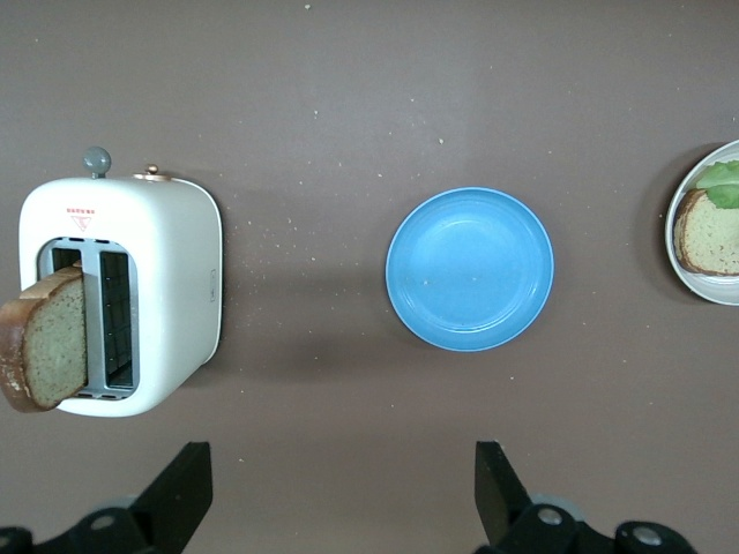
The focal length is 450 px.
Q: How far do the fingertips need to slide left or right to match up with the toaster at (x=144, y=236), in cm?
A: left by 18.8 centimetres
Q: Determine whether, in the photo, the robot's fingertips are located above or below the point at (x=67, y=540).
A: above
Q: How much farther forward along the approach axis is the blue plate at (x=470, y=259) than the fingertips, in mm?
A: about 386 millimetres
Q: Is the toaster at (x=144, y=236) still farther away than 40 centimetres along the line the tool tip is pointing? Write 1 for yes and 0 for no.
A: 0
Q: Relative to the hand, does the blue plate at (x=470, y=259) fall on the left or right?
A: right
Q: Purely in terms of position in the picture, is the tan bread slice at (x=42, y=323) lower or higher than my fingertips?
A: higher
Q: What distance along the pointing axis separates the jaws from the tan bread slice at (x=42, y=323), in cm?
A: about 18.3 centimetres
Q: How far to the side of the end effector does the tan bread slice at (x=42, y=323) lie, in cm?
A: left by 24.8 centimetres
